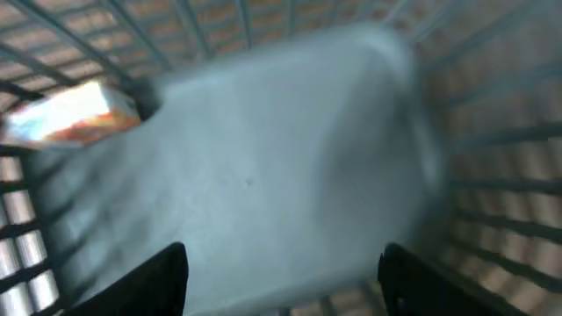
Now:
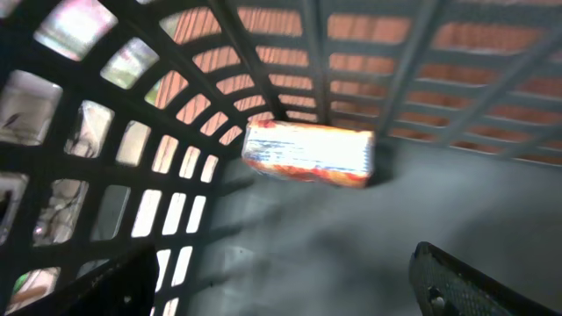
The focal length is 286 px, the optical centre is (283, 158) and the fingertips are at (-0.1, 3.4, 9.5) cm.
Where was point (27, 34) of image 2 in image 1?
out of view
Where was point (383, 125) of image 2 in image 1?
[117, 72]
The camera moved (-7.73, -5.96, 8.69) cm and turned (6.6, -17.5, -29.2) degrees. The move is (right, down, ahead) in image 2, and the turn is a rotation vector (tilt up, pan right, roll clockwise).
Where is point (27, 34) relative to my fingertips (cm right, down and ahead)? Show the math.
In image 1: out of view, so can't triangulate
Depth by eye ≈ 8.1 cm
Right of the camera = (x - centre x) · depth / focal length = (27 - 283) · 8.1 / 286 = -7.3 cm
Down from the camera = (y - centre y) · depth / focal length = (34 - 158) · 8.1 / 286 = -3.5 cm
Offset = (right, down, depth) - fingertips = (-7.3, -3.5, 8.1) - (-0.1, 3.4, 9.5) = (-7.2, -6.9, -1.4) cm
Between the fingers? no
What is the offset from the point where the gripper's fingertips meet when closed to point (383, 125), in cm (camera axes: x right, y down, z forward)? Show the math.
In image 1: (117, 72)
Lens distortion: small
With the camera's turn undone = (117, 72) rotated by (-6.6, 17.5, 29.2) degrees = (265, 71)
Disparity in x = 265 - 383 = -118 px
Pixels from centre = 265 - 283 = -18 px
Depth = (focal length · move right - pixels from centre · move ahead) / disparity = (286 · (-7.73) - (-18) · 8.69) / (-118) = (-2210.78 - (-156.42)) / (-118) = -2054.36 / (-118) = 17.4 cm
Right of the camera = (x - centre x) · depth / focal length = (383 - 283) · 17.4 / 286 = 6.1 cm
Down from the camera = (y - centre y) · depth / focal length = (125 - 158) · 17.4 / 286 = -2.0 cm
Offset = (right, down, depth) - fingertips = (6.1, -2.0, 17.4) - (-0.1, 3.4, 9.5) = (6.2, -5.4, 7.9) cm
Between the fingers? no
